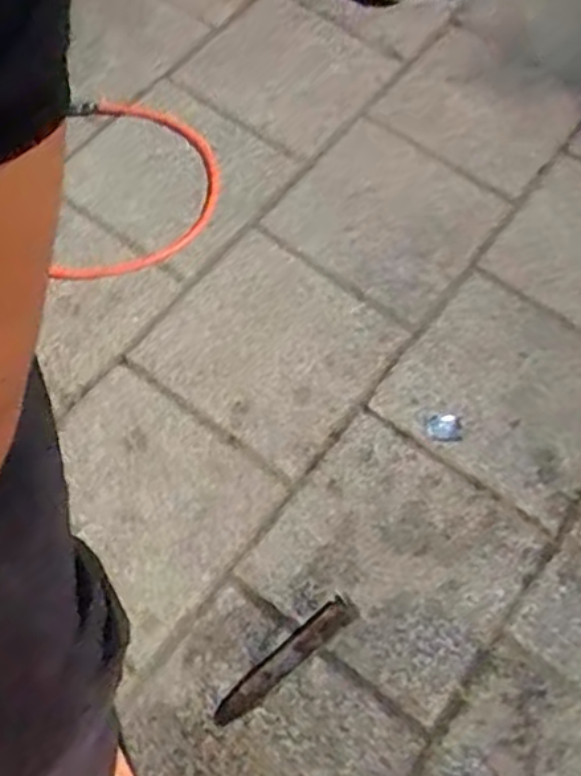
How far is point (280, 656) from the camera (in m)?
0.779
